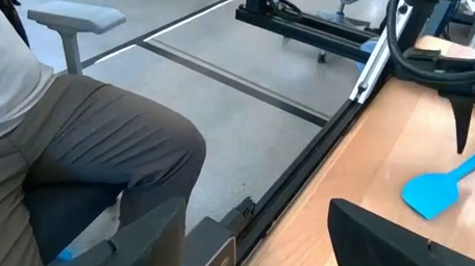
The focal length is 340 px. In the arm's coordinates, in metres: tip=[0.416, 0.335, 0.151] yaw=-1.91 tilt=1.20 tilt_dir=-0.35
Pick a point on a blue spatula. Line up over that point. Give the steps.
Blue spatula: pixel (430, 193)
Going straight down, the gripper lands: below the picture
Error right in the picture ~ 0.192 m
Error up in the picture ~ 0.152 m
Picture right, in the arm's axes = (cos(yaw), sin(yaw)) = (cos(-1.91), sin(-1.91)) = (-0.333, -0.943)
Picture up, in the arm's axes = (-sin(yaw), cos(yaw)) = (0.943, -0.333)
Move = error right * picture right + error up * picture up = 0.192 * (-0.333, -0.943) + 0.152 * (0.943, -0.333) = (0.079, -0.232) m
Goal = tip + move = (0.416, 0.335) + (0.079, -0.232) = (0.495, 0.103) m
Length of the move = sqrt(0.079**2 + (-0.232)**2) = 0.245 m
Lined up before the move (within 0.02 m)? 0.245 >= 0.02, so no
